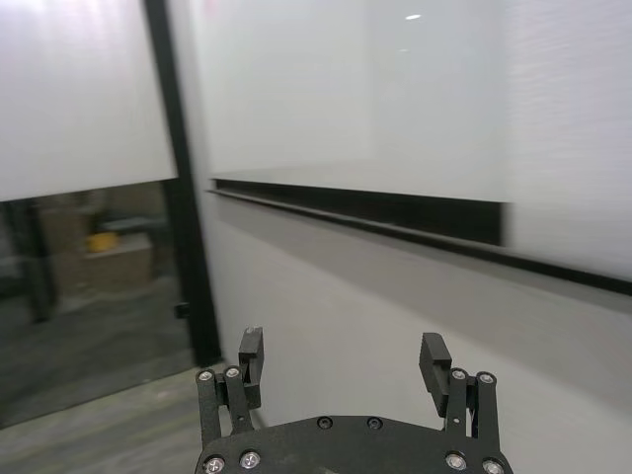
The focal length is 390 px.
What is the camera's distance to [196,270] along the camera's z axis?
1.86m

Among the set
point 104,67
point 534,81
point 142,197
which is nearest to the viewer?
point 534,81

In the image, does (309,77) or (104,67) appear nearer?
(309,77)

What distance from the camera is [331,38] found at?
58.7cm

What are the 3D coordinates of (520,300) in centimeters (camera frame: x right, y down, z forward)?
(20.4, 6.1, 38.4)

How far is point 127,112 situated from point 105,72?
15.3cm

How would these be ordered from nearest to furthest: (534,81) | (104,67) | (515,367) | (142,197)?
(534,81)
(515,367)
(104,67)
(142,197)

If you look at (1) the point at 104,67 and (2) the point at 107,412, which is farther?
(2) the point at 107,412

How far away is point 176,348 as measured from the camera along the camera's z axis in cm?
212.4

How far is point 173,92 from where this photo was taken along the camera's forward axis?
1.52 meters

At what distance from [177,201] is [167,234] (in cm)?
25.4

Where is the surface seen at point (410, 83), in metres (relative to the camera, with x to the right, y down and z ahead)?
(0.110, -0.182, 0.453)

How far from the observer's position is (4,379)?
187.2cm

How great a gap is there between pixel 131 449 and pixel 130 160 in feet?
3.92

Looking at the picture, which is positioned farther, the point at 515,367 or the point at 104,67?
the point at 104,67

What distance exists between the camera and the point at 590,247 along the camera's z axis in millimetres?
307

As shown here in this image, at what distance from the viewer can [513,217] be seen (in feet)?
1.20

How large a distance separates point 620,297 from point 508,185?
129mm

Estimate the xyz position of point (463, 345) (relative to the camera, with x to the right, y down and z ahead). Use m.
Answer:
(0.179, 0.128, 0.471)

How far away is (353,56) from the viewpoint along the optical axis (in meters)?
0.55

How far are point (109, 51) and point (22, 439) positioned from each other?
1732mm

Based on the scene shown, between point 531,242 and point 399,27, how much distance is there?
0.948 ft

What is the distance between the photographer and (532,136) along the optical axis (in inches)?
13.16
